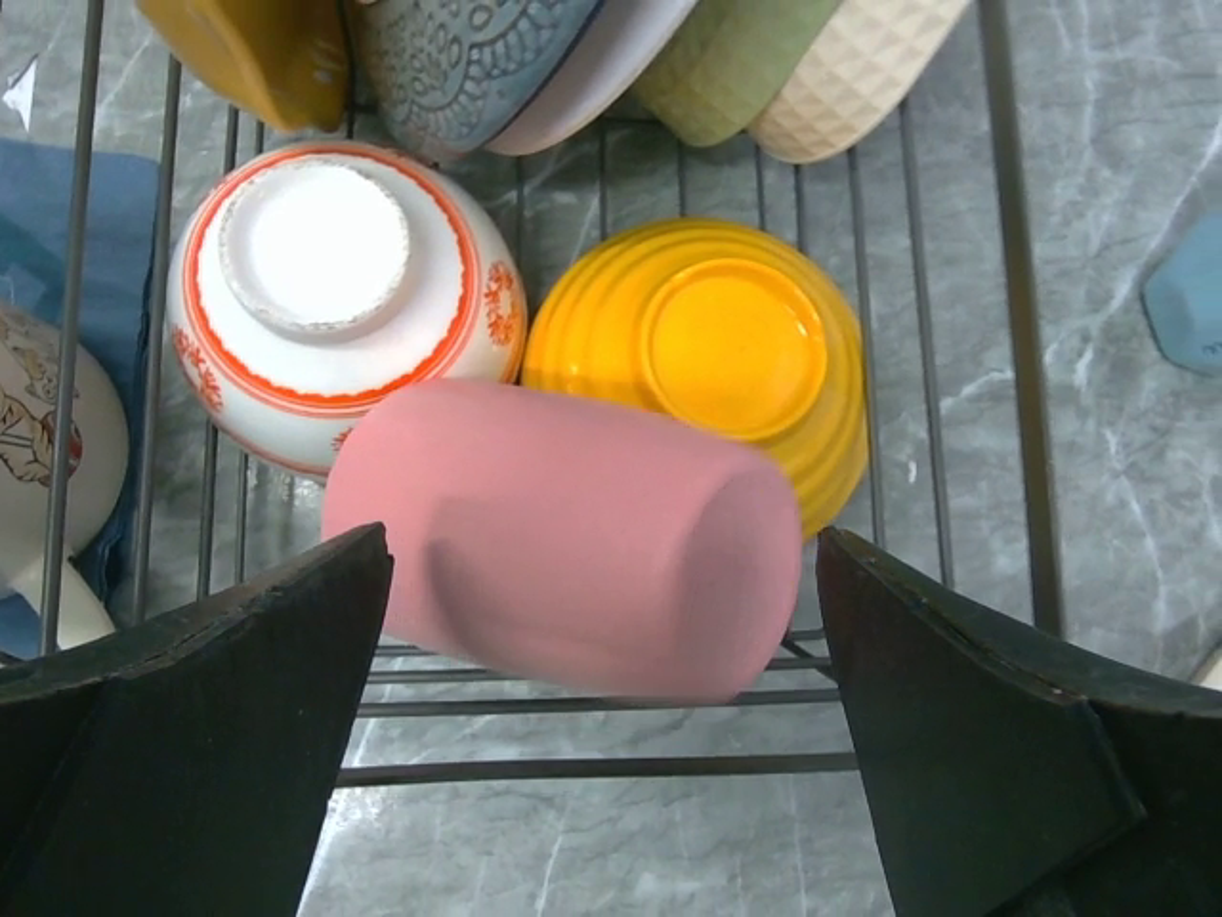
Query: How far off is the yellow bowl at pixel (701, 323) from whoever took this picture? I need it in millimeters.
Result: 221
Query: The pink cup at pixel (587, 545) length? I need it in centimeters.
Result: 10.9
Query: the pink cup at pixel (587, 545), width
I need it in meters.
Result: 0.062
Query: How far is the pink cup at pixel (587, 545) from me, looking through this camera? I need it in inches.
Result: 5.8
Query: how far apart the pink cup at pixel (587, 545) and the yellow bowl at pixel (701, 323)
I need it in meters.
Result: 0.097
